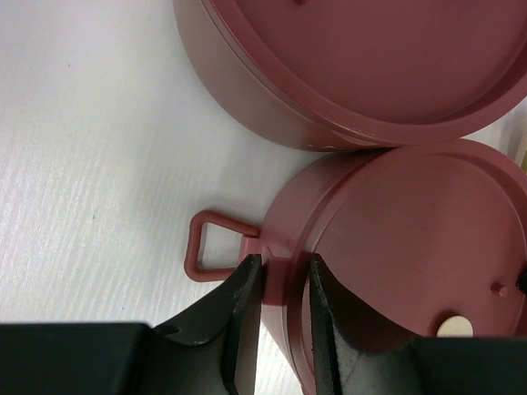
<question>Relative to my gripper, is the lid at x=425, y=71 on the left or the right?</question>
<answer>I'm going with right.</answer>
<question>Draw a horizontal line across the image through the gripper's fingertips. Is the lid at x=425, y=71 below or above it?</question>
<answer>The lid at x=425, y=71 appears above the gripper's fingertips in the image.</answer>
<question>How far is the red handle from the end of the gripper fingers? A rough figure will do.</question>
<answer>Roughly 6 cm.</answer>
